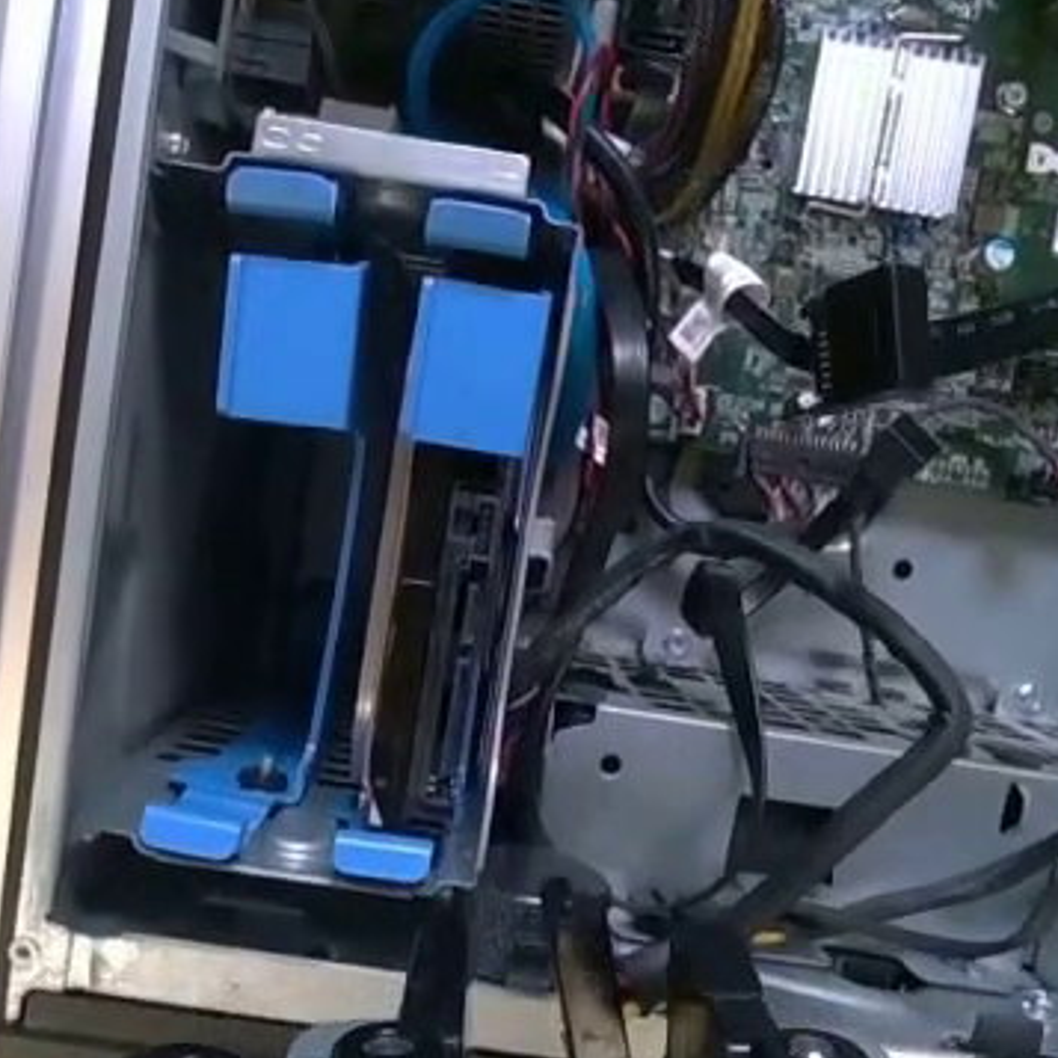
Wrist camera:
Let's figure out how wide the small dark connector seen at x=869, y=318 is.
0.5 inches
What depth does the camera see the small dark connector seen at x=869, y=318 at?
(a) 2.9 inches
(b) 9.1 inches
(c) 1.6 inches
(d) 5.1 inches
d
